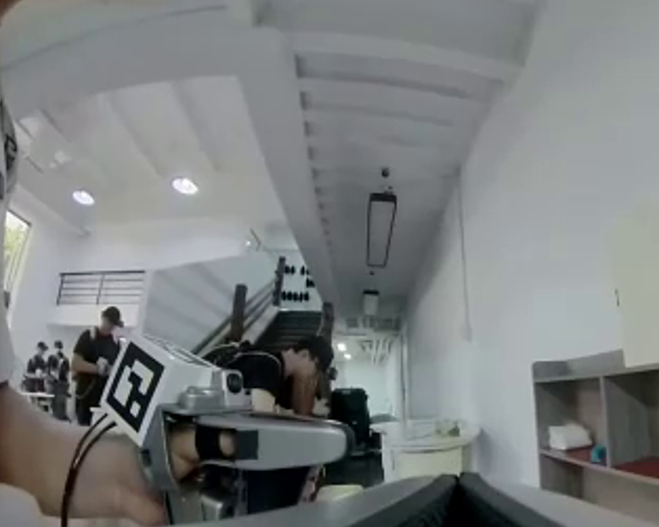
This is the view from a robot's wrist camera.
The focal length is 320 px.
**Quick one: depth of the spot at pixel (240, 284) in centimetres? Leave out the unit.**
564

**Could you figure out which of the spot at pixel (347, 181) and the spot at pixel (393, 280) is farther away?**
spot at pixel (393, 280)

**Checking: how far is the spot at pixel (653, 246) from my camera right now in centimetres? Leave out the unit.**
38

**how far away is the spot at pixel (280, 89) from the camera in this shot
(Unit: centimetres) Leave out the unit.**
170

